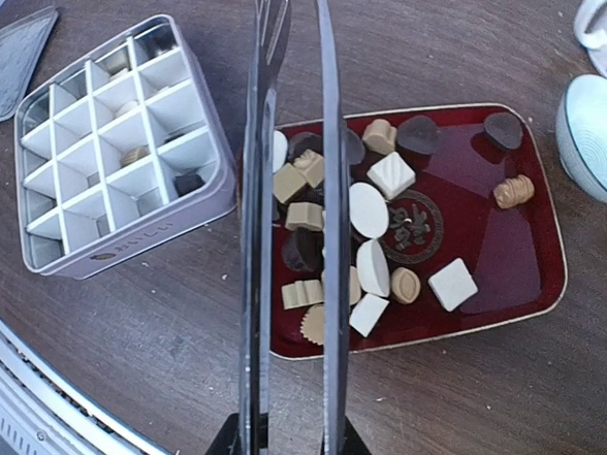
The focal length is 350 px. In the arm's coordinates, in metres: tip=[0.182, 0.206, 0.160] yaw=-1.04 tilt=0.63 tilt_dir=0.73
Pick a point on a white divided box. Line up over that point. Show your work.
White divided box: at (92, 212)
Going straight down, the gripper lands at: (317, 358)
Gap right in the picture ≈ -0.177 m
Gap up in the picture ≈ 0.112 m
Picture right, in the arm's axes = (cos(yaw), sin(yaw)) = (cos(-1.04), sin(-1.04)) = (0.506, -0.862)
Picture up, in the arm's axes = (-sin(yaw), cos(yaw)) = (0.862, 0.506)
Move = gap right * picture right + gap up * picture up = -0.177 * (0.506, -0.862) + 0.112 * (0.862, 0.506) = (0.007, 0.209) m
Goal = tip + move = (0.182, 0.206) + (0.007, 0.209) = (0.189, 0.415) m
Distance to move = sqrt(0.007^2 + 0.209^2) = 0.209 m
Lined up to begin with (within 0.02 m)? 0.209 >= 0.02, so no
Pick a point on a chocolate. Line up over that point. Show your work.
Chocolate: at (417, 136)
Going straight down, the gripper lands at: (317, 358)
Gap right in the picture ≈ 0.081 m
Gap up in the picture ≈ 0.155 m
Picture right, in the arm's axes = (cos(yaw), sin(yaw)) = (cos(-1.04), sin(-1.04)) = (0.506, -0.862)
Picture up, in the arm's axes = (-sin(yaw), cos(yaw)) = (0.862, 0.506)
Move = gap right * picture right + gap up * picture up = 0.081 * (0.506, -0.862) + 0.155 * (0.862, 0.506) = (0.175, 0.009) m
Goal = tip + move = (0.182, 0.206) + (0.175, 0.009) = (0.357, 0.215) m
Distance to move = sqrt(0.175^2 + 0.009^2) = 0.175 m
Lined up to begin with (within 0.02 m)? 0.175 >= 0.02, so no
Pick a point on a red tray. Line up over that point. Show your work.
Red tray: at (509, 248)
Going straight down, the gripper lands at: (317, 358)
Gap right in the picture ≈ 0.152 m
Gap up in the picture ≈ 0.073 m
Picture right, in the arm's axes = (cos(yaw), sin(yaw)) = (cos(-1.04), sin(-1.04)) = (0.506, -0.862)
Picture up, in the arm's axes = (-sin(yaw), cos(yaw)) = (0.862, 0.506)
Move = gap right * picture right + gap up * picture up = 0.152 * (0.506, -0.862) + 0.073 * (0.862, 0.506) = (0.140, -0.094) m
Goal = tip + move = (0.182, 0.206) + (0.140, -0.094) = (0.322, 0.112) m
Distance to move = sqrt(0.140^2 + (-0.094)^2) = 0.169 m
Lined up to begin with (within 0.02 m)? 0.169 >= 0.02, so no
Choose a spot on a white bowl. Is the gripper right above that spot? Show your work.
White bowl: at (578, 129)
Going straight down, the gripper lands at: (317, 358)
Gap right in the picture ≈ 0.204 m
Gap up in the picture ≈ 0.148 m
Picture right, in the arm's axes = (cos(yaw), sin(yaw)) = (cos(-1.04), sin(-1.04)) = (0.506, -0.862)
Picture up, in the arm's axes = (-sin(yaw), cos(yaw)) = (0.862, 0.506)
Move = gap right * picture right + gap up * picture up = 0.204 * (0.506, -0.862) + 0.148 * (0.862, 0.506) = (0.231, -0.101) m
Goal = tip + move = (0.182, 0.206) + (0.231, -0.101) = (0.413, 0.105) m
Distance to move = sqrt(0.231^2 + (-0.101)^2) = 0.252 m
Lined up (within 0.02 m)? 0.252 >= 0.02, so no
